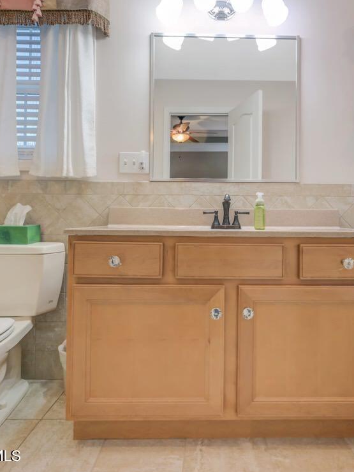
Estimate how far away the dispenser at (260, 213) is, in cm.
151.6
